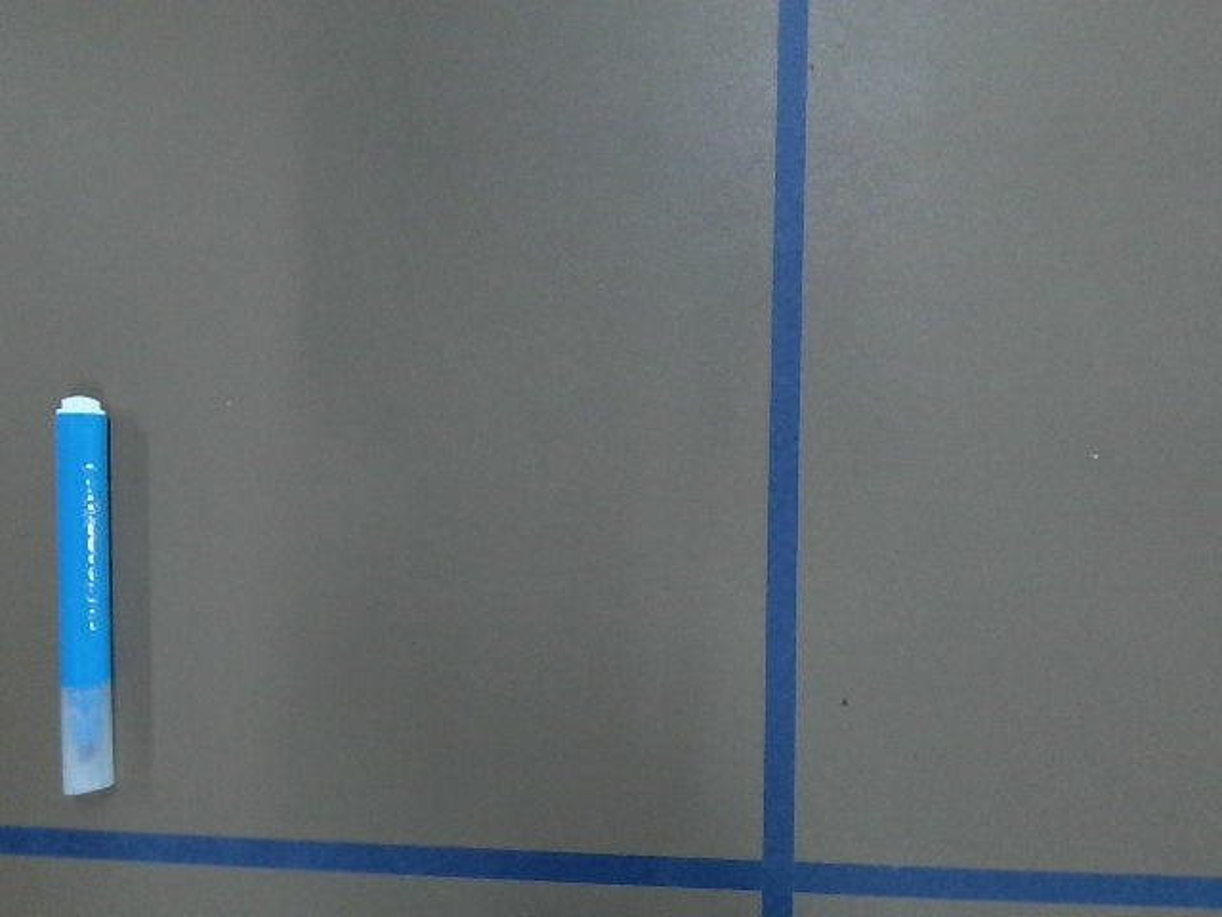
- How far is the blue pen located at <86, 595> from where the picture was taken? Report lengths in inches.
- 11.7 in
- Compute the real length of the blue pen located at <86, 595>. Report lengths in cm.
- 13.5 cm
